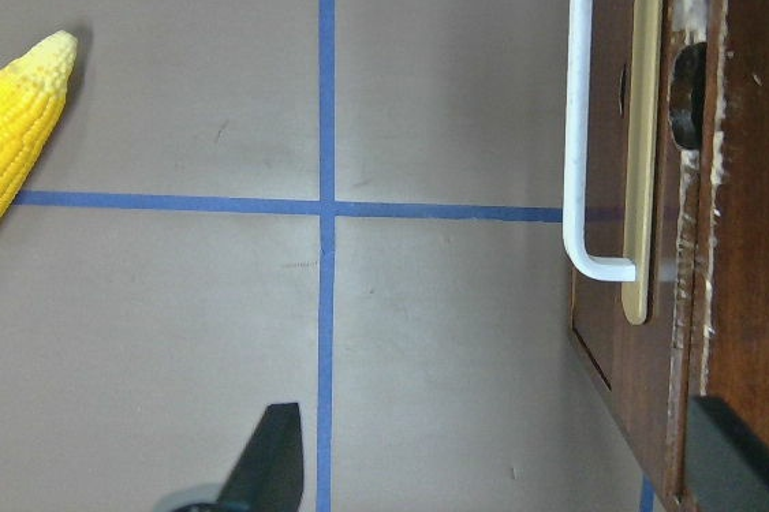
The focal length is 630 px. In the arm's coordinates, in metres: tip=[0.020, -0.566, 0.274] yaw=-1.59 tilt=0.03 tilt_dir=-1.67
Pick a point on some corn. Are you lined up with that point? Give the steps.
Corn: at (34, 78)
Spot straight below the gripper: (448, 224)
Offset right in the picture ≈ -0.252 m
Offset up in the picture ≈ 0.101 m
Picture right, in the arm's axes = (cos(yaw), sin(yaw)) = (cos(-1.59), sin(-1.59)) = (-0.019, -1.000)
Picture up, in the arm's axes = (-sin(yaw), cos(yaw)) = (1.000, -0.019)
Move = offset right × picture right + offset up × picture up = -0.252 × (-0.019, -1.000) + 0.101 × (1.000, -0.019) = (0.106, 0.250) m
Goal = tip + move = (0.020, -0.566) + (0.106, 0.250) = (0.126, -0.316) m
Distance to move = √(0.106² + 0.250²) = 0.272 m
Lined up (within 0.02 m)? 0.272 ≥ 0.02, so no
